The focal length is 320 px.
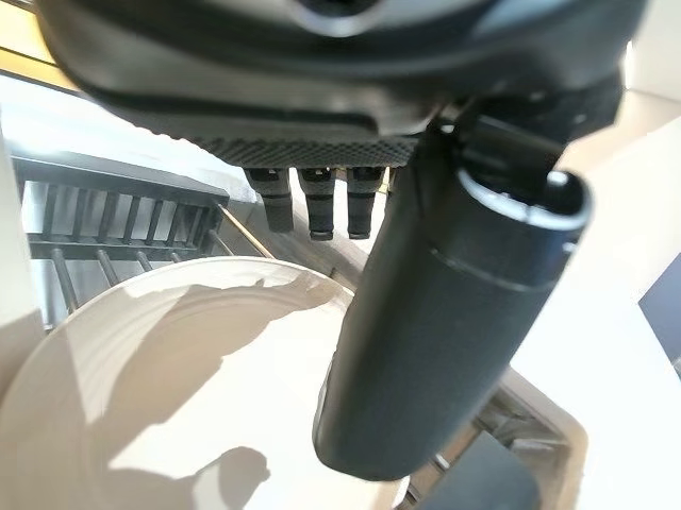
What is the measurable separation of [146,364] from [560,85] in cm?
20.5

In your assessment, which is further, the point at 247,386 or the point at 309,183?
the point at 247,386

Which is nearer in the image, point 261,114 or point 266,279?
point 261,114

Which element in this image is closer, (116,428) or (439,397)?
(439,397)

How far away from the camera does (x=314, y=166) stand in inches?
3.15

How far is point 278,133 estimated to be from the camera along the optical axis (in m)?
0.062

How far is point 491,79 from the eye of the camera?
47 mm

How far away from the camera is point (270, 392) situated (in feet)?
0.669

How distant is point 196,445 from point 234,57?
0.188 meters

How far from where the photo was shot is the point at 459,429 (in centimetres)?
8.1

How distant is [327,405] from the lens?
0.299 ft

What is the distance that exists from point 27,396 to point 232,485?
99 millimetres

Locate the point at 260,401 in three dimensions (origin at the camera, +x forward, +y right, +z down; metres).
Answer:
(0.199, -0.056, 0.080)

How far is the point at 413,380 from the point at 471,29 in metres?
0.062

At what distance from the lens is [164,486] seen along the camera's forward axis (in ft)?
0.510

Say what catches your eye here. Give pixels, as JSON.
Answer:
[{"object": "plate", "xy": [171, 394]}]

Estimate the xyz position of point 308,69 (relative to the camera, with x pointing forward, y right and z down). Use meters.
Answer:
(0.046, -0.006, -0.029)

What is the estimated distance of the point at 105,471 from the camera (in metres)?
0.149
